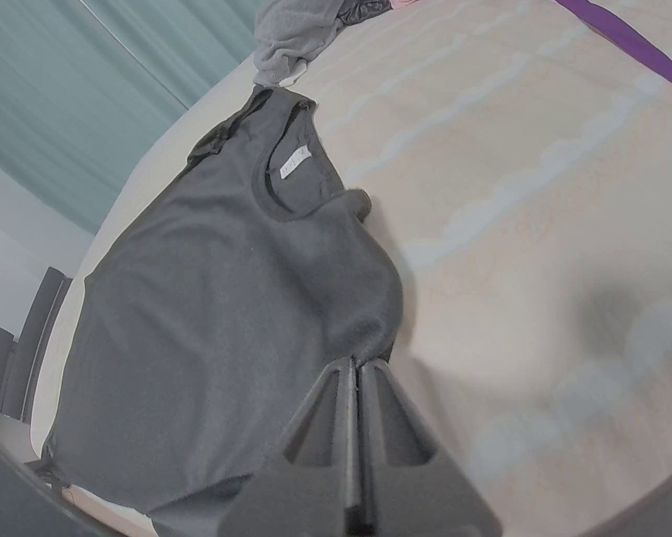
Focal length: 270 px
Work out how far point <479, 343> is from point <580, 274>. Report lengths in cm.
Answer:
It comes to 4.4 cm.
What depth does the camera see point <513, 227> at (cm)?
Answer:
The camera is 9.4 cm from point <513, 227>.
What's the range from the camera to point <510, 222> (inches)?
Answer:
Maybe 3.8 in.
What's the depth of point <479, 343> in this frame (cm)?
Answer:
It's 8.7 cm away.
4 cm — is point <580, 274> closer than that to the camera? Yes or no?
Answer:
No.
